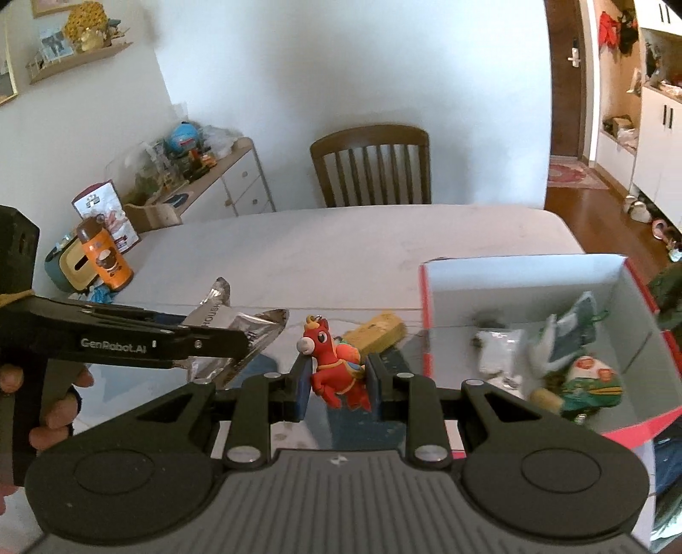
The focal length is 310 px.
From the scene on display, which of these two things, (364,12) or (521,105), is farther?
(521,105)

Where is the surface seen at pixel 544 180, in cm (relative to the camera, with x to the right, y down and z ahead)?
(90.3, -46.1, 114.6)

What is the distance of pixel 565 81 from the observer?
1832mm

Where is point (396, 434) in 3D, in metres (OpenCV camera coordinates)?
(0.058, 0.161, 0.307)

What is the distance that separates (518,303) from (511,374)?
0.089 metres

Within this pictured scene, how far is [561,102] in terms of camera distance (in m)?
1.985

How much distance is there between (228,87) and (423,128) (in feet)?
2.704

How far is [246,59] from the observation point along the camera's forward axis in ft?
3.223

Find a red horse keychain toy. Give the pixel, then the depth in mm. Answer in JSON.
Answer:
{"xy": [336, 366], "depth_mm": 116}

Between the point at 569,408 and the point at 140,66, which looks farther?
the point at 140,66

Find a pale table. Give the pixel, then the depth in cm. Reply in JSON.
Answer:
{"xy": [341, 238], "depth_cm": 59.7}

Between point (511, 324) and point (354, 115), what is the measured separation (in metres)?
1.049

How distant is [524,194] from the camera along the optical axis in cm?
121.2

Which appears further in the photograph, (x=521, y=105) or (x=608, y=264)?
(x=521, y=105)

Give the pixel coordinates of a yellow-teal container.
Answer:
(70, 268)

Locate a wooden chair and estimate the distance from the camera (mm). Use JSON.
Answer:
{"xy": [371, 166], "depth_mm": 1206}

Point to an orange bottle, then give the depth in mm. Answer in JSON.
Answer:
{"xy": [104, 260], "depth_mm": 574}

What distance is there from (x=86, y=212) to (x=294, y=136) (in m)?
0.870

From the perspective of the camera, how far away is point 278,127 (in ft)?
3.912

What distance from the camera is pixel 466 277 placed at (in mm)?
338

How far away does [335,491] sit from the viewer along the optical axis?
0.150 ft

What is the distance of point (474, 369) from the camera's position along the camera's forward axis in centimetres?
33.8
